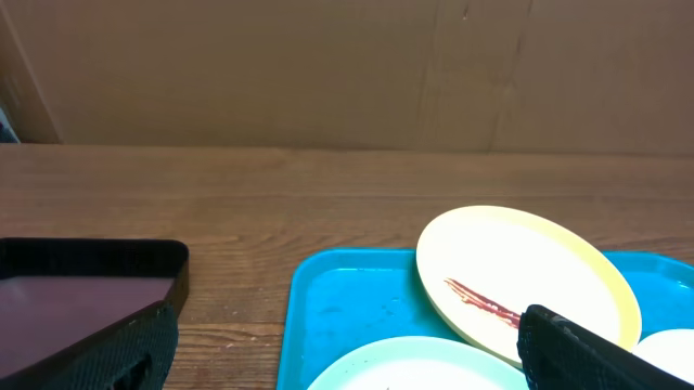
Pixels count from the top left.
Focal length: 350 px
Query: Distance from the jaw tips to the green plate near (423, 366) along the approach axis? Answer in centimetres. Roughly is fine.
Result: 10 cm
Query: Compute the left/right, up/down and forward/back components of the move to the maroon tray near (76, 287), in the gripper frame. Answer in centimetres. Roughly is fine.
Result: Left by 24 cm, down by 14 cm, forward by 17 cm
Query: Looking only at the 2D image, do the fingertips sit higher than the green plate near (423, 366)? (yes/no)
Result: Yes
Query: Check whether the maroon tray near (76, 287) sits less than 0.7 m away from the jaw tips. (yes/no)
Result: Yes
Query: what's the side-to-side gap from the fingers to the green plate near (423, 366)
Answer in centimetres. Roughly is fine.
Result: Right by 6 cm
